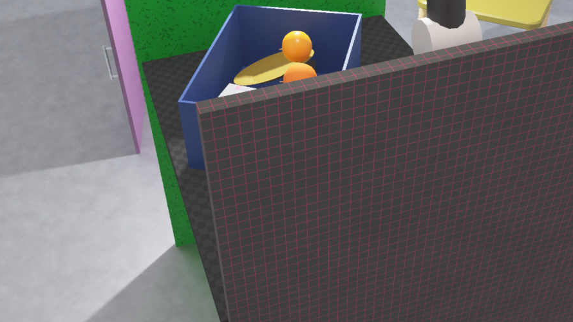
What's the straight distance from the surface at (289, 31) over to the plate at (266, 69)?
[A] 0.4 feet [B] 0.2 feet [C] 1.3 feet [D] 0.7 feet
[A] 0.4 feet

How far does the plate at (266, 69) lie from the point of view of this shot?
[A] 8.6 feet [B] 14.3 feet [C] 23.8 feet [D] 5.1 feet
[D] 5.1 feet

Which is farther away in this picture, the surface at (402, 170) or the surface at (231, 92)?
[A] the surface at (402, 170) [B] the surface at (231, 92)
[B] the surface at (231, 92)

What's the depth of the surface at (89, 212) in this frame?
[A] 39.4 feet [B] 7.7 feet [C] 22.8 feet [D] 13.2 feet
[B] 7.7 feet

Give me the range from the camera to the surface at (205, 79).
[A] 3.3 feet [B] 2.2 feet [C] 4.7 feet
[C] 4.7 feet

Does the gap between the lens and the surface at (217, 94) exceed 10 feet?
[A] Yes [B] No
[B] No

